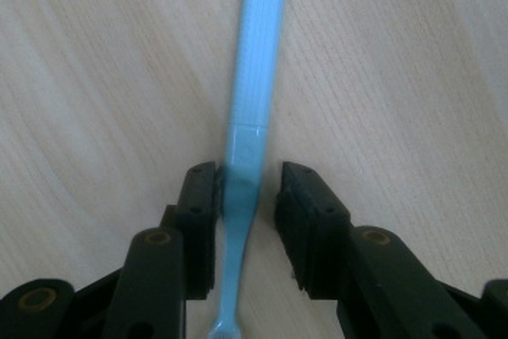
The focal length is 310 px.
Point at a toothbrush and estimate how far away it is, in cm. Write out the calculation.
Location: (254, 80)
Opposite edges: (225, 163), (261, 167)
Apparent size = sqrt((261 - 225)^2 + (167 - 163)^2) = 36 px
Actual size ≈ 1.1 cm
Depth = focal length * actual size / apparent size = 310 * 1.1 / 36 = 9.5 cm
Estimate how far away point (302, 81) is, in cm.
10.1
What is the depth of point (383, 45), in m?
0.098
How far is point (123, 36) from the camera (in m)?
0.100
